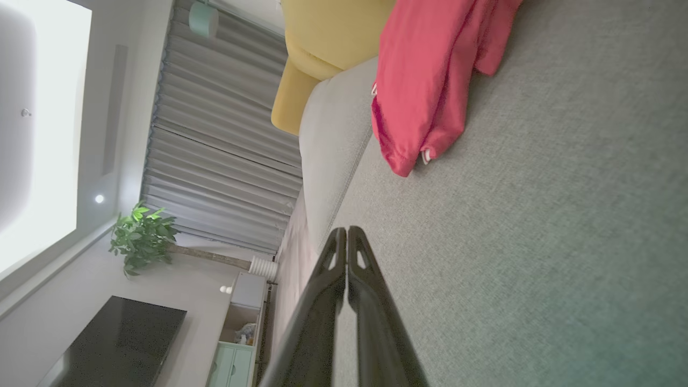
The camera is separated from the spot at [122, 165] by 3.4 m.
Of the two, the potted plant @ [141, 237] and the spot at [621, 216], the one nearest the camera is the spot at [621, 216].
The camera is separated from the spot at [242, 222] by 4.0 m.
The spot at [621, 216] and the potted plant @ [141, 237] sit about 3.7 m from each other.
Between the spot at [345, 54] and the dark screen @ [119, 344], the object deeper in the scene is the dark screen @ [119, 344].
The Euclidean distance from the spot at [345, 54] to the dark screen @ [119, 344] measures 2.7 m.
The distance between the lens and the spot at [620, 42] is 0.1 m.
